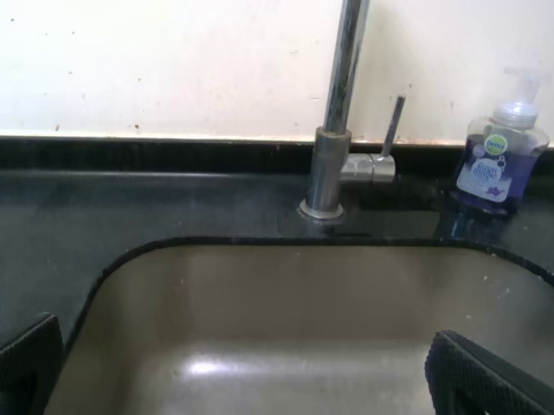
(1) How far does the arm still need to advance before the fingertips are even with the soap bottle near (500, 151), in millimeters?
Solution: 330
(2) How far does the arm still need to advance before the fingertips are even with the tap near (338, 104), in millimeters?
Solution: 304
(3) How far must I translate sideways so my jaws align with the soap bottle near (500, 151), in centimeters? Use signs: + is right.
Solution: 27.4
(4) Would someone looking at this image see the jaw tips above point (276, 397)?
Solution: yes
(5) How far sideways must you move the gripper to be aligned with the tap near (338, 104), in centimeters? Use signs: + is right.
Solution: 8.5
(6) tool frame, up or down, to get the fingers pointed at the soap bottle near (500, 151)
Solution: down
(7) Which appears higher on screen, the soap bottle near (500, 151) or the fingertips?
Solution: the soap bottle near (500, 151)
